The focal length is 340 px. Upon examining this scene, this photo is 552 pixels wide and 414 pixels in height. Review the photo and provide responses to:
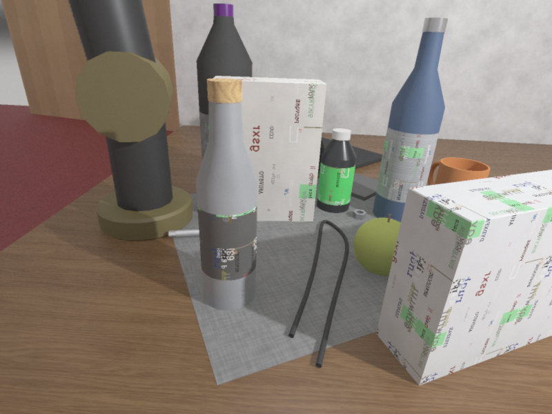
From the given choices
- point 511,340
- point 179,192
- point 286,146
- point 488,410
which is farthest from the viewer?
point 179,192

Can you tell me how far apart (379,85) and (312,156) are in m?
0.692

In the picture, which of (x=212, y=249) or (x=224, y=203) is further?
(x=212, y=249)

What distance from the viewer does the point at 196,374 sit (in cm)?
29.7

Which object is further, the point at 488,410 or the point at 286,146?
the point at 286,146

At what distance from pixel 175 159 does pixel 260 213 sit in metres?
0.378

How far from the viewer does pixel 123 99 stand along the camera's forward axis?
412 millimetres

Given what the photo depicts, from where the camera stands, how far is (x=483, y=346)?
1.009 ft

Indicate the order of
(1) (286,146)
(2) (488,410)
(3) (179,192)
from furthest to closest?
(3) (179,192) → (1) (286,146) → (2) (488,410)

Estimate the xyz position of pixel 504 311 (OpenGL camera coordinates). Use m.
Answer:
(0.196, -0.090, -0.294)

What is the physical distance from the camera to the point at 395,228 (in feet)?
1.340

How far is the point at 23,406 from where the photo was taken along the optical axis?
266 mm

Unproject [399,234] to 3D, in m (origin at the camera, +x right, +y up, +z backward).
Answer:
(0.106, -0.024, -0.295)

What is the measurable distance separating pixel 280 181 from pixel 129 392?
1.109ft

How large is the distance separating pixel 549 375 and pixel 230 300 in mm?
306

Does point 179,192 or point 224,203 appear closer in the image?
point 224,203

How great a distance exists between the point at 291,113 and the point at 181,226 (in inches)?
9.14

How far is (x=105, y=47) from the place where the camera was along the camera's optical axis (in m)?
0.401

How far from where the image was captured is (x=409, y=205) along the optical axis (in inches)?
10.99

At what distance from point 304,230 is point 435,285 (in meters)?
0.282

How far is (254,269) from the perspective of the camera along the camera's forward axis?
1.213ft

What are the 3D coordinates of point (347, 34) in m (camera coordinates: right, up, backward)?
(0.213, 0.512, -1.018)

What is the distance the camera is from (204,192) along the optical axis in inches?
12.40
